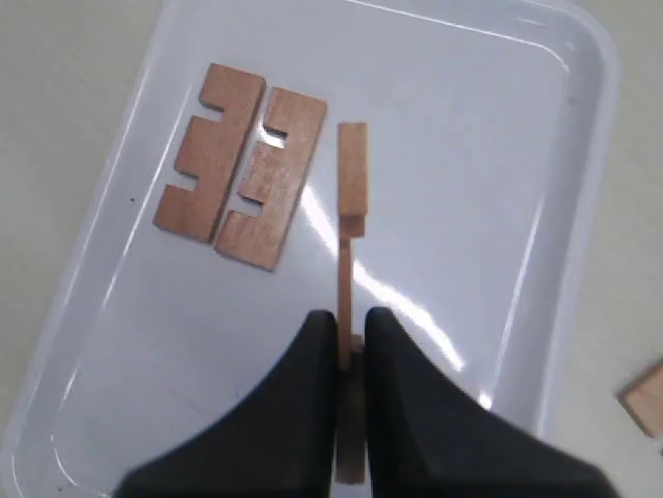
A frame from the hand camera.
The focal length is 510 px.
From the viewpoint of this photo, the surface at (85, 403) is 21 centimeters away.
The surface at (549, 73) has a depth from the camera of 23 centimeters.
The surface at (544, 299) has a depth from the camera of 21 centimeters.
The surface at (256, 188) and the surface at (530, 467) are 18 centimeters apart.
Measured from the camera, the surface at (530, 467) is 6 centimeters away.
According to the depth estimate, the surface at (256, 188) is 22 centimeters from the camera.
